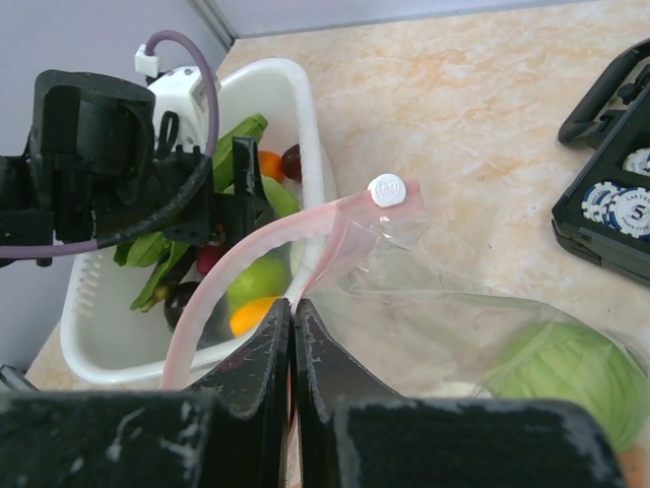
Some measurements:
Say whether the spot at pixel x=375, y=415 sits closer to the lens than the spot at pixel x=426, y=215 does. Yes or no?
yes
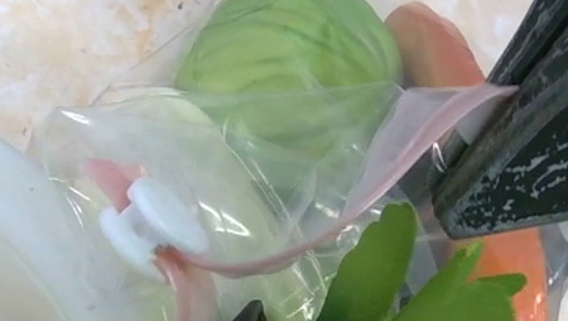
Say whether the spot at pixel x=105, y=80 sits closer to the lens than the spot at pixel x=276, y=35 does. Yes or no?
no
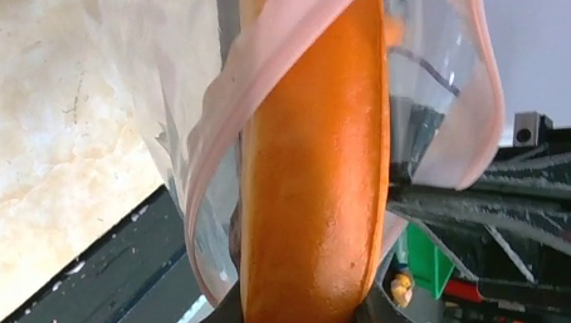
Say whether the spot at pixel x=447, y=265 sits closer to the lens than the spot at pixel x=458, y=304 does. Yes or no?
yes
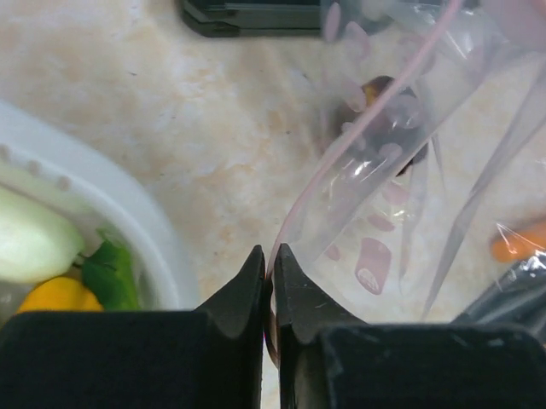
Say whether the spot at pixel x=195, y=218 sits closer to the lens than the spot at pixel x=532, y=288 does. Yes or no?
yes
